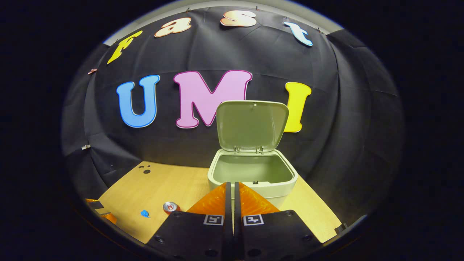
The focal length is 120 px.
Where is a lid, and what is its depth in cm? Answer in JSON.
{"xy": [252, 120], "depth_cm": 30.5}
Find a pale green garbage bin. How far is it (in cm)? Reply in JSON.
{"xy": [248, 161], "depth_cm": 37.6}
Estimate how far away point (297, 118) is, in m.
0.539
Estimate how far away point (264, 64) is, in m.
0.421
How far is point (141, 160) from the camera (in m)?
0.688
